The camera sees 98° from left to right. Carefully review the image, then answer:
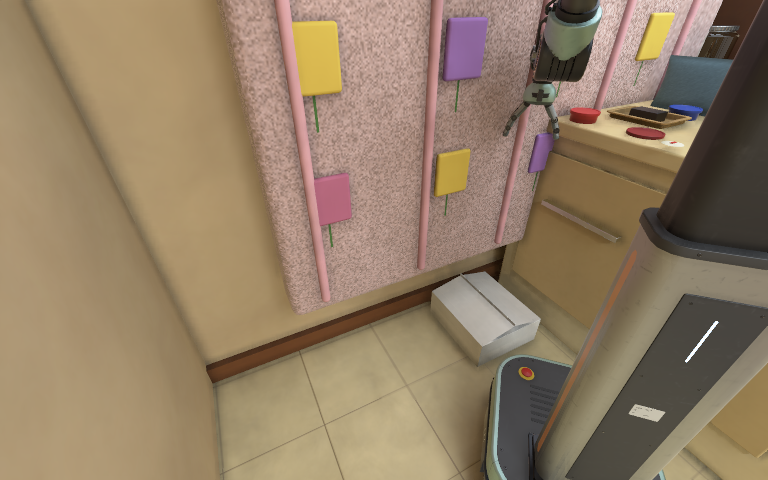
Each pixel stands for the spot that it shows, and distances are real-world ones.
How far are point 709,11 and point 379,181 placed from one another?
4.898ft

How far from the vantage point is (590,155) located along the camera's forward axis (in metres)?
1.153

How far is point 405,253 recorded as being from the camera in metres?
1.229

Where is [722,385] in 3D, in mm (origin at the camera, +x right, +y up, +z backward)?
(524, -225, -522)

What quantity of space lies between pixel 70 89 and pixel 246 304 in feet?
2.613

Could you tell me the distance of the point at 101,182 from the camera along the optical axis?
799mm

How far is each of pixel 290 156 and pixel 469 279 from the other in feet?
3.503

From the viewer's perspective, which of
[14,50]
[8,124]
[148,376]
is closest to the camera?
[8,124]

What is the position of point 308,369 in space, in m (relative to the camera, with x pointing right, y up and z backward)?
(-0.313, -0.537, -1.399)

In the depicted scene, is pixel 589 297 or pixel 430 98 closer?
pixel 430 98

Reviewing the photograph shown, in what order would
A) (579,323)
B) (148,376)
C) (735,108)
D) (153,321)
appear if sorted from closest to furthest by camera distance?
(735,108)
(148,376)
(153,321)
(579,323)

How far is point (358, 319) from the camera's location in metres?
1.550

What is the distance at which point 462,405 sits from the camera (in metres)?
1.262

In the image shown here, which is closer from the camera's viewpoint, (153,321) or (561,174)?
(153,321)

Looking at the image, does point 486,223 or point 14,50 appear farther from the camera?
point 486,223

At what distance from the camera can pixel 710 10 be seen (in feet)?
4.304

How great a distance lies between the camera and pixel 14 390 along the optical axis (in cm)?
37.5

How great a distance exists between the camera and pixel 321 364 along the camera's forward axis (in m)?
1.418

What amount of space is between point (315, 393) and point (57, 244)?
1002 millimetres

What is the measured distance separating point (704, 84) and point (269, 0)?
143.4cm

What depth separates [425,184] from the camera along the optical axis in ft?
3.571

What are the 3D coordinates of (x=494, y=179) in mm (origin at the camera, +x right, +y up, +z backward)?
(408, 223, -1244)

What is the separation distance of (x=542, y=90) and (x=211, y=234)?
1090 millimetres
